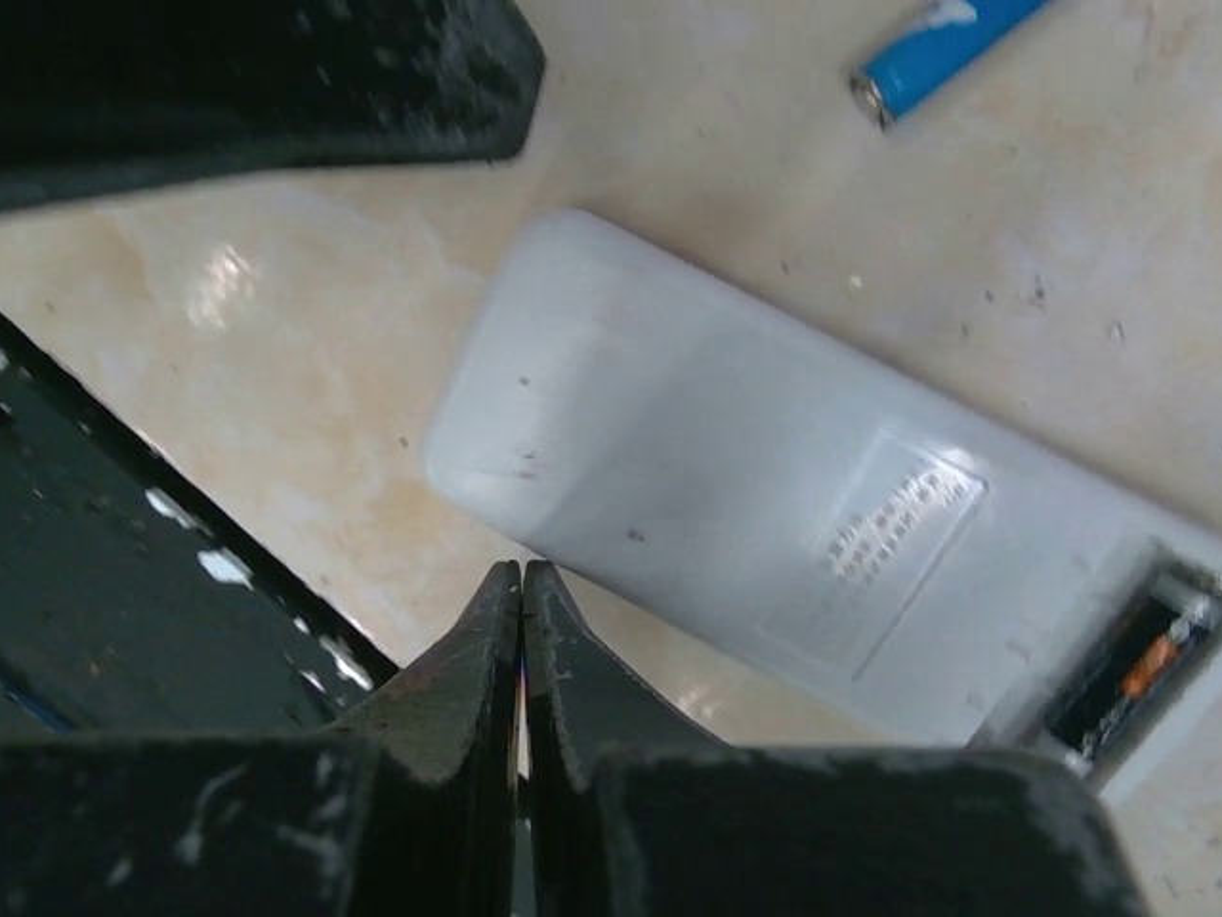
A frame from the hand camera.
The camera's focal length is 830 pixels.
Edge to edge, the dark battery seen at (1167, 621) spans 1.1 cm.
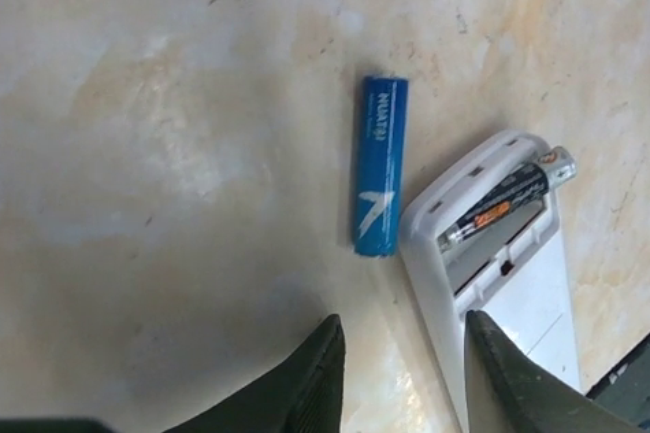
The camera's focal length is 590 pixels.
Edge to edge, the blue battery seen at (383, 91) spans 1.0 cm.
